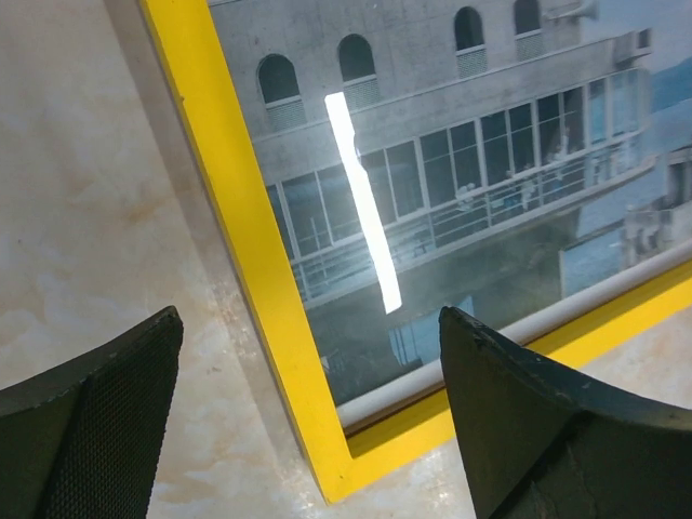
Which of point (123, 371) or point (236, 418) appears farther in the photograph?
point (236, 418)

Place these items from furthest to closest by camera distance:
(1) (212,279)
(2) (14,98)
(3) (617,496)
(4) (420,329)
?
(4) (420,329), (1) (212,279), (2) (14,98), (3) (617,496)

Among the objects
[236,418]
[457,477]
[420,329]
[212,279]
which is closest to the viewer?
[212,279]

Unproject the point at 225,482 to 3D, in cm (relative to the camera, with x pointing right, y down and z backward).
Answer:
(-6.3, 11.7, -24.0)

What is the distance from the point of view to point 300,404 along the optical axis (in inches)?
8.65

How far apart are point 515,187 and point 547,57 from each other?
2.61 inches

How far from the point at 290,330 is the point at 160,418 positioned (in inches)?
3.51

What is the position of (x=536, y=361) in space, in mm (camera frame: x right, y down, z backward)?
(43, 23, -110)

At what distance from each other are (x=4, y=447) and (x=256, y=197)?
0.450 feet

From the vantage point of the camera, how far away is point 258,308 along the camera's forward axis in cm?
20.0

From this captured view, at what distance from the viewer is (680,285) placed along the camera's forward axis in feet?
1.039

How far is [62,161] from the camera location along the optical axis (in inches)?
6.75

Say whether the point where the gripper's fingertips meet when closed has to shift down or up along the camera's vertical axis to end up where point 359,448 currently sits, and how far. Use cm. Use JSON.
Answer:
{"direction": "down", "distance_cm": 8.0}

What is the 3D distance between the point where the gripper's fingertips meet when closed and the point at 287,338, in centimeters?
6.4

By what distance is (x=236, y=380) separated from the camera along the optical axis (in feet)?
0.744

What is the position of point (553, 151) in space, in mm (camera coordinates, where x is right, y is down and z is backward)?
(111, -58, -260)

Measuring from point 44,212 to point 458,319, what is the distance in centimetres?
15.9

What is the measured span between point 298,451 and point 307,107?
179mm

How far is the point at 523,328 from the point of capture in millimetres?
287

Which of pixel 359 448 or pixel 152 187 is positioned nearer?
pixel 152 187

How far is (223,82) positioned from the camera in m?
0.170

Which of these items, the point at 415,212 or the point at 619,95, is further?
the point at 619,95

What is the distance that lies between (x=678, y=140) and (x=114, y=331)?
336 mm

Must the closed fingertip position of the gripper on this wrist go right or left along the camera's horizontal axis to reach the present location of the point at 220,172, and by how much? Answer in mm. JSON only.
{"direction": "left", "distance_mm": 38}

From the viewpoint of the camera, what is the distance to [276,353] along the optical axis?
20.8 cm

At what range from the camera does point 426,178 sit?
0.768 ft

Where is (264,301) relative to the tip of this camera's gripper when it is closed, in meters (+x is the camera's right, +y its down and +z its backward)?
(-0.024, -0.001, -0.051)
